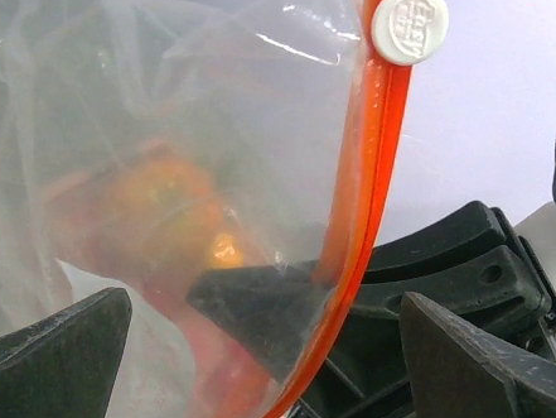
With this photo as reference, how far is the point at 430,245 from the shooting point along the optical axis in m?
0.19

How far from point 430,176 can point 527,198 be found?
0.482 ft

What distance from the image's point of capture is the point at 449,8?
28.98 inches

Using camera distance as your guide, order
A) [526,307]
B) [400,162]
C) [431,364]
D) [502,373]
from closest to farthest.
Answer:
[502,373], [431,364], [526,307], [400,162]

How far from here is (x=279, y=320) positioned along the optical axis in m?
0.18

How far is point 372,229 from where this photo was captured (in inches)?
5.54

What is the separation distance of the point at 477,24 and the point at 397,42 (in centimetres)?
70.3

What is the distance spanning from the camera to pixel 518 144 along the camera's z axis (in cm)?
72.4

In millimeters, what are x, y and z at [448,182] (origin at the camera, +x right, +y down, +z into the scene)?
(269, -41, 783)

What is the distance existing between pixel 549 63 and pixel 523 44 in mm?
44

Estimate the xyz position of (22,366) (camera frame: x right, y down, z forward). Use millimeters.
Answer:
(-47, 29, 89)

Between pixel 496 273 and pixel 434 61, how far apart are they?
2.173 feet

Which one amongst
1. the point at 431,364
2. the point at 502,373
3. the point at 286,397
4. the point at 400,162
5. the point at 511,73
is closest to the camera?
the point at 502,373

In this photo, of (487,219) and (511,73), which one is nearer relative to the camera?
(487,219)

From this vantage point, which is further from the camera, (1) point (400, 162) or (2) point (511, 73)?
(1) point (400, 162)

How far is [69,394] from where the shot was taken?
10.8 centimetres

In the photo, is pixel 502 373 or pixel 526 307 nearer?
pixel 502 373

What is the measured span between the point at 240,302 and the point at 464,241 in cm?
8.6

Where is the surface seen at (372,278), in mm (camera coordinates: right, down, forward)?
(36, 27, 188)

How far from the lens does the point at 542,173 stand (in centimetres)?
71.6

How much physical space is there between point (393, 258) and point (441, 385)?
86 millimetres

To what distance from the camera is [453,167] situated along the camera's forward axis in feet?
2.54

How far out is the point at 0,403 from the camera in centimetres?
8.2
